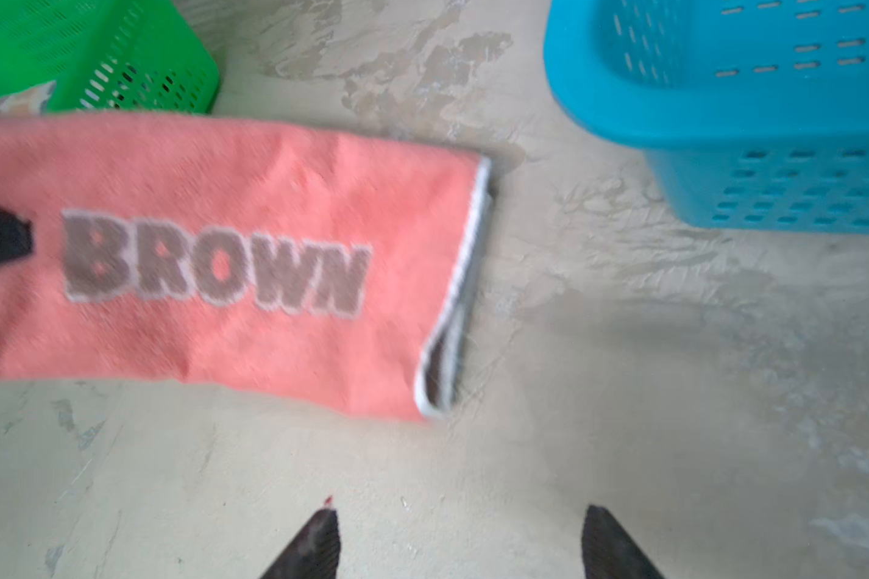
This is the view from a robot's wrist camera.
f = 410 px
> How much up or down, in tool terms, separates the jaws' aim from the blue basket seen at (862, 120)?
Jog 0.082 m up.
> I want to know how far the coral cloth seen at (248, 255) is from the camera.
Roughly 0.220 m.
> How far back from the lens is the blue basket?
Roughly 0.075 m.
> Does aligning the hand with the blue basket involve moving right? True or false?
True
> The coral cloth, left or right of the fingertips, and how much?
That's 0.110 m to the left.
